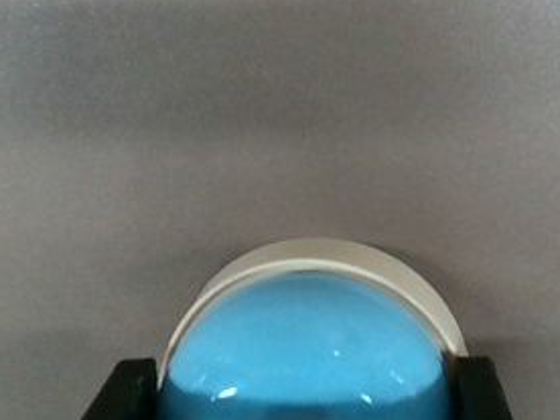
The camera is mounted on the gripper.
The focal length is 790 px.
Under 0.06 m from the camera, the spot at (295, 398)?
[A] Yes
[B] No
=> B
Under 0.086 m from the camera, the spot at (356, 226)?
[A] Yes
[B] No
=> B
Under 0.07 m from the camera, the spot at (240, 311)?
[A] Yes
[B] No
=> B
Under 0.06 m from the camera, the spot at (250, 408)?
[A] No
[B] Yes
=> A
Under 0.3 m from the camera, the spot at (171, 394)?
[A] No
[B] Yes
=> B
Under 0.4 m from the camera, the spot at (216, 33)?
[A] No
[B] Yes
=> B
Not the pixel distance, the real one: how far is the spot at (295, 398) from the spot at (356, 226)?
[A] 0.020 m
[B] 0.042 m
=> B
